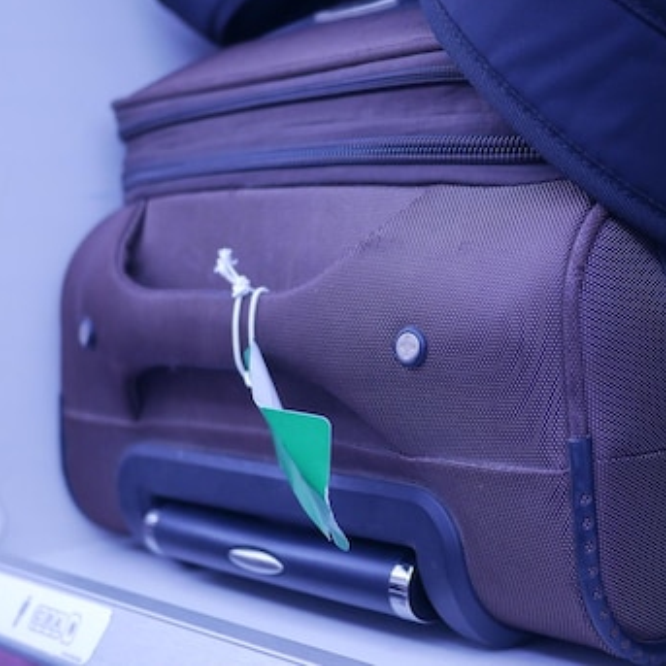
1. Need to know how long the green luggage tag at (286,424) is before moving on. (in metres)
roughly 0.170 m
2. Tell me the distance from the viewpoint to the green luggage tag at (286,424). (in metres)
roughly 0.963 m
